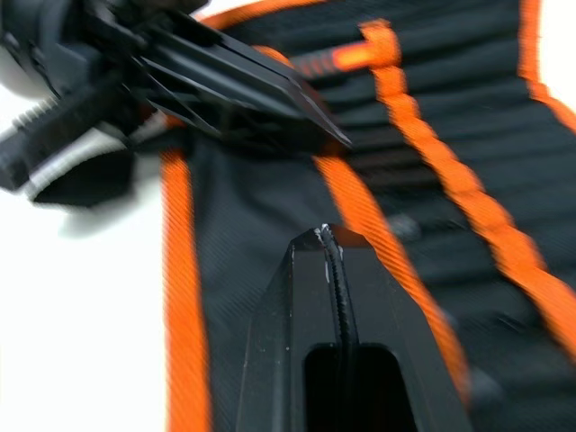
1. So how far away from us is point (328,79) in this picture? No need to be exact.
16 cm
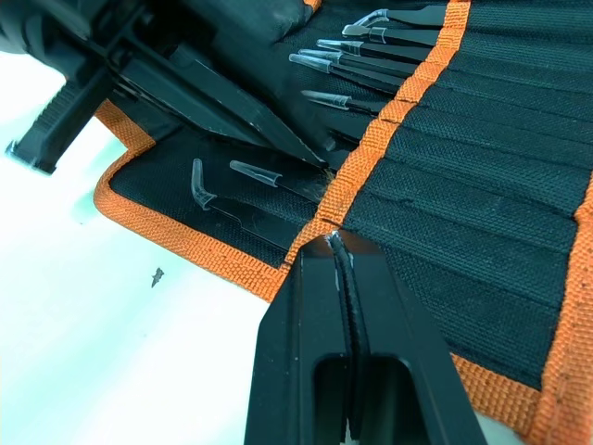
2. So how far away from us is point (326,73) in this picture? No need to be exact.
16 cm
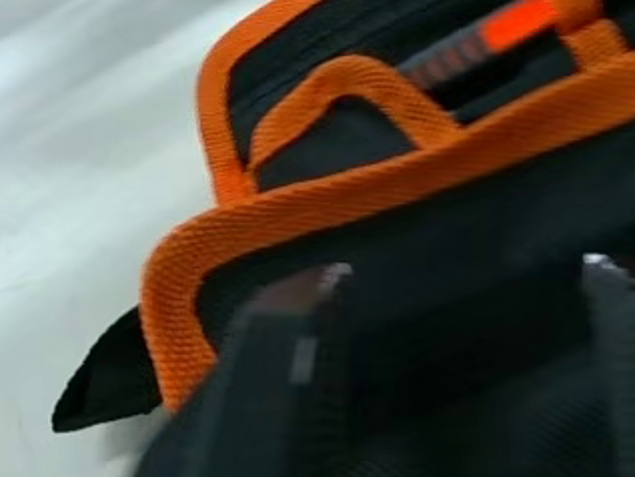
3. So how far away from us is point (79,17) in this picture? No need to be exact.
32 cm
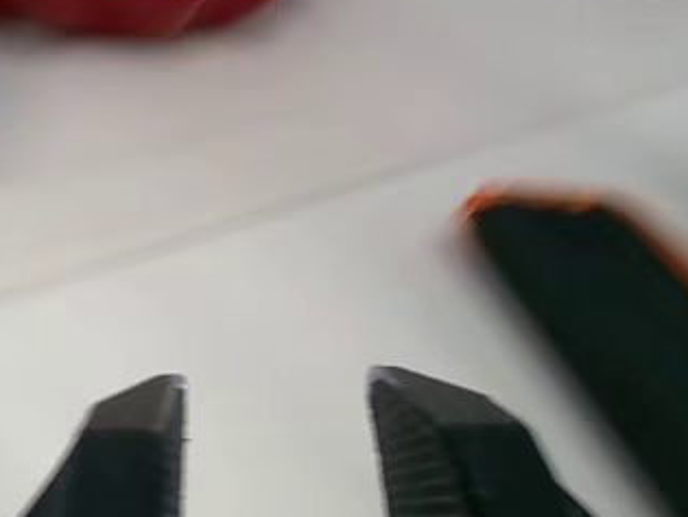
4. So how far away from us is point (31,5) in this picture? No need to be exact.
38 cm
